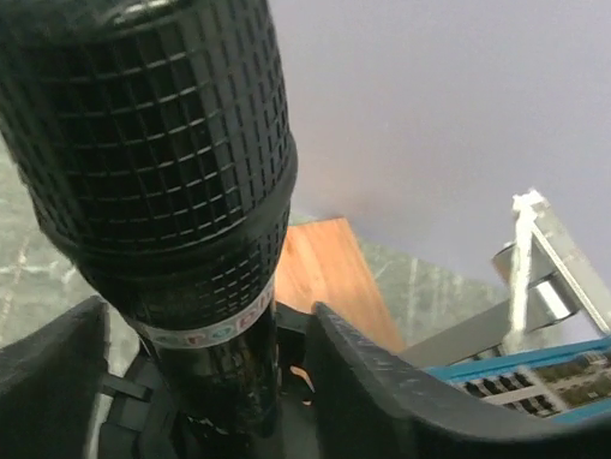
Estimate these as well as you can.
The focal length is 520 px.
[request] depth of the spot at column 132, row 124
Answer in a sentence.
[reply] Measured from the camera, the spot at column 132, row 124 is 6.1 centimetres away.
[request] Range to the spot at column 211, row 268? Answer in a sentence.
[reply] The z-distance from the camera to the spot at column 211, row 268 is 8.1 centimetres.
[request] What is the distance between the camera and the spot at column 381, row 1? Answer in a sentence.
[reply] Looking through the camera, the spot at column 381, row 1 is about 41.5 centimetres away.
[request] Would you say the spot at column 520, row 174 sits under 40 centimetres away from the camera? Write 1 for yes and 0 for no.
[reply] 0
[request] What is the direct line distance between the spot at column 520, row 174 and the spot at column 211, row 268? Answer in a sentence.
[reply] The spot at column 520, row 174 and the spot at column 211, row 268 are 58.5 centimetres apart.
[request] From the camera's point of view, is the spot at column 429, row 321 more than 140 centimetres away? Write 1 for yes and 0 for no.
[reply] 0
